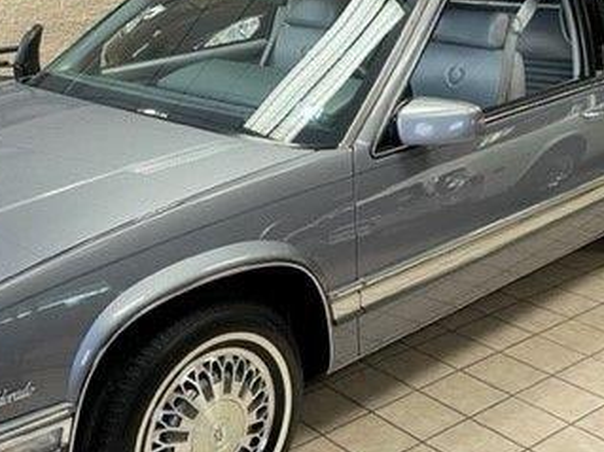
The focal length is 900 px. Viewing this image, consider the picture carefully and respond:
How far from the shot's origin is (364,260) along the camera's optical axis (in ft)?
7.51

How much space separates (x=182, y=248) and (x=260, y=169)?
0.30m

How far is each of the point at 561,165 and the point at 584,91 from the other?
0.27m

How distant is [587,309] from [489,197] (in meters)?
1.02

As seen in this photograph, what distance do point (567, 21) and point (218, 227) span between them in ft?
5.52

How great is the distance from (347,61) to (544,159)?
770 mm

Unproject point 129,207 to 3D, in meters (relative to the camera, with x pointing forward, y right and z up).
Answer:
(1.87, -0.36, 0.04)

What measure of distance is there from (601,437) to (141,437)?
137cm

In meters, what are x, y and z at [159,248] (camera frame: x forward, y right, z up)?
(1.84, -0.29, -0.05)

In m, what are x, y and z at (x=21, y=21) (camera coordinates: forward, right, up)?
(6.94, -2.25, 1.64)

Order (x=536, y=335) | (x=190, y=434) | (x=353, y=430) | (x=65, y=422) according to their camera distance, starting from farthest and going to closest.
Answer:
(x=536, y=335) > (x=353, y=430) > (x=190, y=434) > (x=65, y=422)

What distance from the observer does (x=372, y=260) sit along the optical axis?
2311mm

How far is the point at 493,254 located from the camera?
272 cm

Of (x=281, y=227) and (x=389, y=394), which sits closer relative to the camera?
(x=281, y=227)

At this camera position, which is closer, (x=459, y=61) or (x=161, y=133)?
(x=161, y=133)

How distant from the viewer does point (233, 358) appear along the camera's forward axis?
211 centimetres

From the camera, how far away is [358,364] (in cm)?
302

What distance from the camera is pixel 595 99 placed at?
9.78ft

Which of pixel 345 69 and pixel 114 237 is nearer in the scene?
pixel 114 237

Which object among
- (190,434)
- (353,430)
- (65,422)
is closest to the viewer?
(65,422)

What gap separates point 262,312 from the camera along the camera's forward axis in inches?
83.6

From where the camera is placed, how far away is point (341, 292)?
226 cm

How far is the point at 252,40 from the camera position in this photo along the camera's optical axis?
8.76 feet
